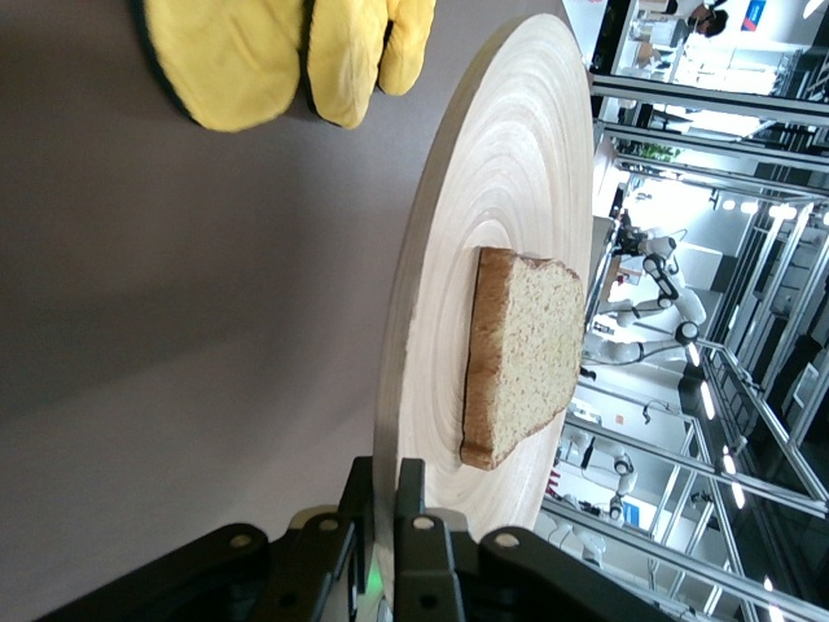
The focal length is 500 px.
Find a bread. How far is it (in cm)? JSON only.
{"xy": [527, 310], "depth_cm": 27.7}
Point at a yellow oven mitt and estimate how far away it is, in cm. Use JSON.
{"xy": [226, 57], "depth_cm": 20.8}
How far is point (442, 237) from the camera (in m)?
0.218
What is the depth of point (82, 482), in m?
0.227
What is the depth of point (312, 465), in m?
0.439
